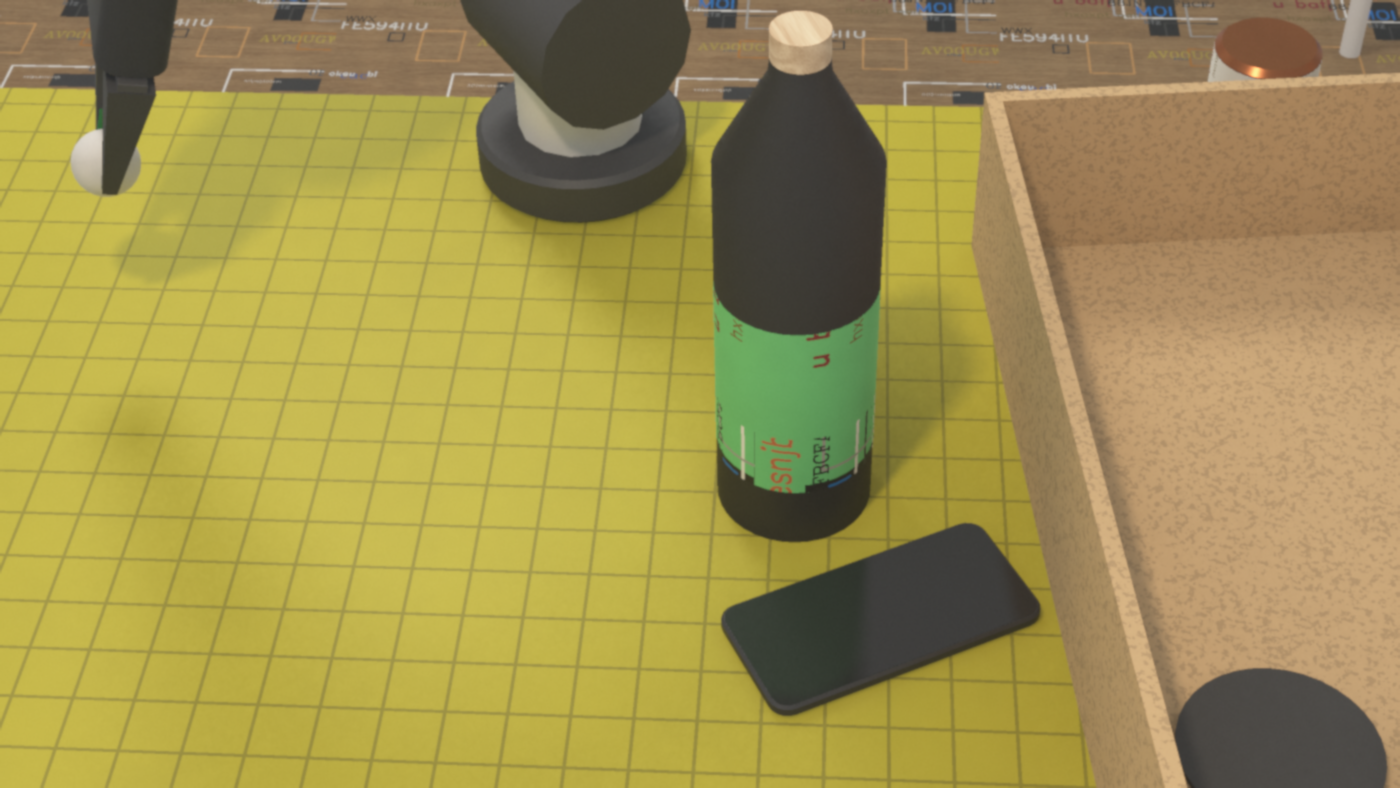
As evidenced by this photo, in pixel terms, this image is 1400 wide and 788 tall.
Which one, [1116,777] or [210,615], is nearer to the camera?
[1116,777]

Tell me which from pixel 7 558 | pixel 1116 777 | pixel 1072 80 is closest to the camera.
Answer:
pixel 1116 777

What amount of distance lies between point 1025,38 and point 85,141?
6.638 feet

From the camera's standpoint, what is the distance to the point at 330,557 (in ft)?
3.912

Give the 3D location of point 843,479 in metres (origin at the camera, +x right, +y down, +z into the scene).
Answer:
(0.079, 0.047, 1.171)

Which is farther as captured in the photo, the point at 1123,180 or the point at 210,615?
the point at 1123,180

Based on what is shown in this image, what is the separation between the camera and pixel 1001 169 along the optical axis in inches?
49.33

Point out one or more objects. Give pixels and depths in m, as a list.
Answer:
- phone (878,618): 1.141 m

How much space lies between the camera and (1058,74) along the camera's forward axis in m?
2.988

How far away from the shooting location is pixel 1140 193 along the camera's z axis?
53.00 inches

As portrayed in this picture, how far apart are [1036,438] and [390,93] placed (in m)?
1.956

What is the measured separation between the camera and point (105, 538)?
3.958ft

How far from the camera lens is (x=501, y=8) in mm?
1341

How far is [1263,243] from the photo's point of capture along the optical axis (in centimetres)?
137.2

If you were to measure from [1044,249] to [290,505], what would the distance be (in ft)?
1.655

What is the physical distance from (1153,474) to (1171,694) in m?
0.160

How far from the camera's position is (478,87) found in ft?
9.816

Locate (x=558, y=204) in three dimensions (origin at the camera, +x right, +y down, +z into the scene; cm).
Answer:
(-9.2, -12.3, 139.1)
